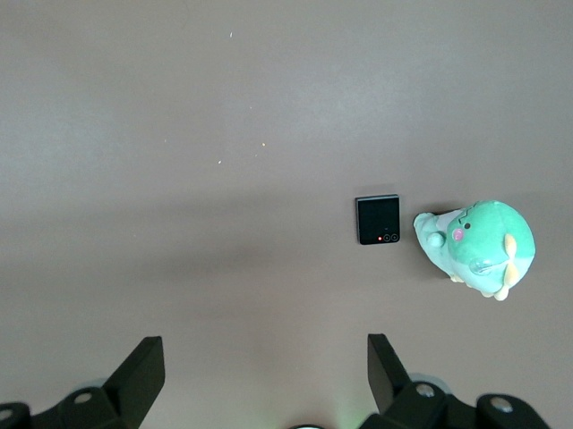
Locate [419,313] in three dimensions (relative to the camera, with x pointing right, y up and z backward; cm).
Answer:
(24.1, -18.0, -63.6)

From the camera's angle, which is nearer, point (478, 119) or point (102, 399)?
point (102, 399)

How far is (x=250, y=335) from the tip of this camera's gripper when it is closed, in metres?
0.525

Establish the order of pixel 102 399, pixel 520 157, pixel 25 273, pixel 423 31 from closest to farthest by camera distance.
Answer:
pixel 102 399, pixel 423 31, pixel 520 157, pixel 25 273

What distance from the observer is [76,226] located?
0.622 metres

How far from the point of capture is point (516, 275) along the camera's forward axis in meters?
0.427

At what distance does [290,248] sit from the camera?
0.618 meters

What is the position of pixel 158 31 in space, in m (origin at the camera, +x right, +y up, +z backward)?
(-0.209, 0.295, -0.549)

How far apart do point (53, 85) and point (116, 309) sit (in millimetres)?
411

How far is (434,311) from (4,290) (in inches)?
31.94

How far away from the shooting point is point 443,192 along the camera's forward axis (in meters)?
0.588

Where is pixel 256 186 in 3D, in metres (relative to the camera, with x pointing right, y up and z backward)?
(-0.055, 0.051, -0.597)

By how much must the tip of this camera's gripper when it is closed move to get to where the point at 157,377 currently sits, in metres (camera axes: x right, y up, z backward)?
(-0.045, -0.009, 0.018)

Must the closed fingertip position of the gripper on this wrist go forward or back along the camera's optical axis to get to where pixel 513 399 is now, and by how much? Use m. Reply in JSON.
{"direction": "back", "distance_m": 0.066}

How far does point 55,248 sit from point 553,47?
2.968 ft

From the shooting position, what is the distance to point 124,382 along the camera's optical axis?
0.375 ft

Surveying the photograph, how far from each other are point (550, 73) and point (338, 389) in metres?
0.660

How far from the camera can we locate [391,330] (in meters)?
0.645

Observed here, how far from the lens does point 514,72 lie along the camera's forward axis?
543mm

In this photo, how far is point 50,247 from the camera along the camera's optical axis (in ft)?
2.075

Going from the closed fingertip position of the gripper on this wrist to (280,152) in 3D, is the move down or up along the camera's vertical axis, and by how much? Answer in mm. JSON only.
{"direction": "up", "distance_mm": 167}

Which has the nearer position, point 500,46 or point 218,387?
point 500,46

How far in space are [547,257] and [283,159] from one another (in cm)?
49.6

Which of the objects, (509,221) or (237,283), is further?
(237,283)

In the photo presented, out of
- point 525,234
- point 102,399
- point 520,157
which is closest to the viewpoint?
point 102,399

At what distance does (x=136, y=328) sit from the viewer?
663 mm

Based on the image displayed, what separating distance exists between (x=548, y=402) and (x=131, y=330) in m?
0.818
